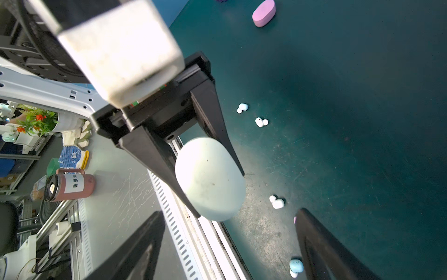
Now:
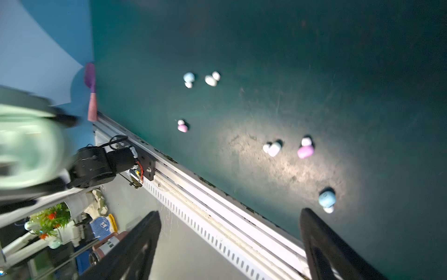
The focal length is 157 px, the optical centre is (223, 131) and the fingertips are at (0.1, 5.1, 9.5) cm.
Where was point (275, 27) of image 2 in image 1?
[327, 126]
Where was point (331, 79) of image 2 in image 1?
[344, 187]
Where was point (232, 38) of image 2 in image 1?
[293, 108]
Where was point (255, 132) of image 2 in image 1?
[269, 181]
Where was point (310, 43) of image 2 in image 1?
[343, 153]
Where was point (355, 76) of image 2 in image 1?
[360, 196]
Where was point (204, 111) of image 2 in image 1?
[239, 137]
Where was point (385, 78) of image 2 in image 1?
[377, 212]
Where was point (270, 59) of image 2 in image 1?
[311, 142]
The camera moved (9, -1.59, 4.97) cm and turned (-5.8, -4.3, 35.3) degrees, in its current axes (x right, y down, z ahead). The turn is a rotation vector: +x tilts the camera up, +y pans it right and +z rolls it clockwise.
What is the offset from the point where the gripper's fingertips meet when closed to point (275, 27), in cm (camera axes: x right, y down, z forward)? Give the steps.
Same point in image 1: (327, 126)
Lens distortion: small
Without the rotation = (327, 126) rotated by (5.8, 4.3, -35.3) degrees = (318, 42)
Shift in x = 318 - 275 = 43 px
Pixels from centre = 318 - 223 = 95 px
Depth = (focal length * move right - pixels from centre * move ahead) / shift = (157 * 9 - 95 * 4.97) / 43 = (1413 - 472.15) / 43 = 940.85 / 43 = 21.9 cm
Right of the camera ≈ 7.2 cm
Down from the camera ≈ -13.5 cm
From the fingertips = (right, down, depth) - fingertips = (7.2, -13.5, 21.9) - (0.1, 5.1, 9.5) = (7.1, -18.6, 12.4) cm
Between the fingers? no
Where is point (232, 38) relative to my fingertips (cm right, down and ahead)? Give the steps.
Same point in image 1: (293, 108)
Lens distortion: small
Without the rotation = (293, 108) rotated by (5.8, 4.3, -35.3) degrees = (276, 49)
Shift in x = 276 - 232 = 44 px
Pixels from centre = 276 - 223 = 53 px
Depth = (focal length * move right - pixels from centre * move ahead) / shift = (157 * 9 - 53 * 4.97) / 44 = (1413 - 263.41) / 44 = 1149.59 / 44 = 26.1 cm
Right of the camera ≈ 1.5 cm
Down from the camera ≈ -14.4 cm
From the fingertips = (right, down, depth) - fingertips = (1.5, -14.4, 26.1) - (0.1, 5.1, 9.5) = (1.4, -19.5, 16.6) cm
Between the fingers? no
